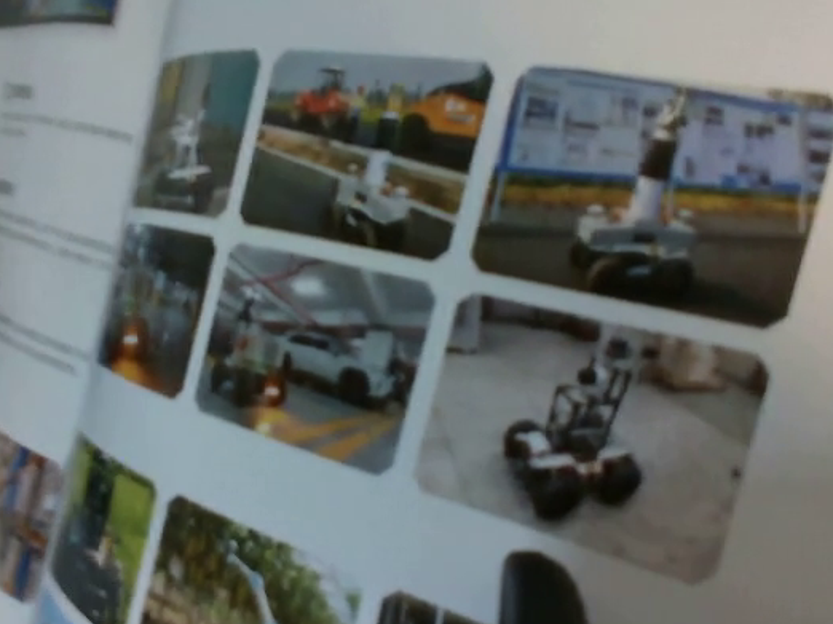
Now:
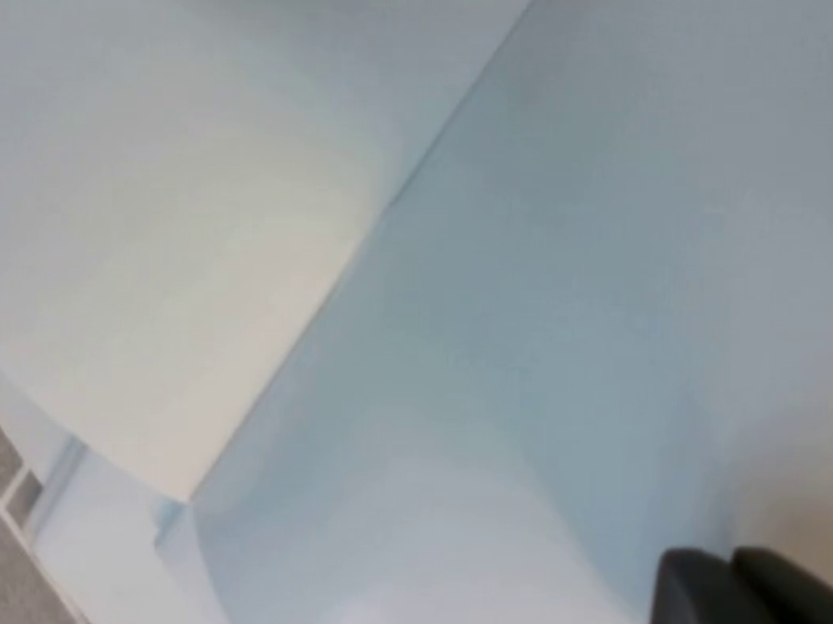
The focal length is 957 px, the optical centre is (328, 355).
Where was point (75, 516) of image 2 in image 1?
out of view
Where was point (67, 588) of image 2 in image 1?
out of view
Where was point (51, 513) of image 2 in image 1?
out of view
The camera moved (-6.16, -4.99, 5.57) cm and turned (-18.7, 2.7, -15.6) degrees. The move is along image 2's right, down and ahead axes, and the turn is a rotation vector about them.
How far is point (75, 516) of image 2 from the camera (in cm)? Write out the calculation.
Same point in image 1: out of view, so can't triangulate
Depth ≈ 22.9 cm
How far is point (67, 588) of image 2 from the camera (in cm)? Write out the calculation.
Same point in image 1: out of view, so can't triangulate
Depth ≈ 23.3 cm
